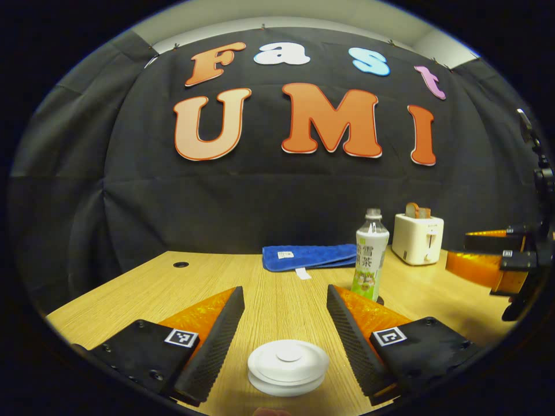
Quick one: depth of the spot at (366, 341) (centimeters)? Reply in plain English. The camera is separated from the spot at (366, 341) by 6.0 centimeters.
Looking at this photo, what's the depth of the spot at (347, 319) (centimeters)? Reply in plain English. The estimated depth of the spot at (347, 319) from the camera is 8.7 centimeters.
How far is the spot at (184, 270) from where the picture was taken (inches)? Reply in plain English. From where the picture was taken, the spot at (184, 270) is about 20.3 inches away.
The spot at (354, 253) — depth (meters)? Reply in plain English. The spot at (354, 253) sits 0.527 meters from the camera.
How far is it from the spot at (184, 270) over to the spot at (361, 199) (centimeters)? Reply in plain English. The segment joining the spot at (184, 270) and the spot at (361, 199) has a length of 66.4 centimeters.
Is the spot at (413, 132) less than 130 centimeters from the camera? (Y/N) Y
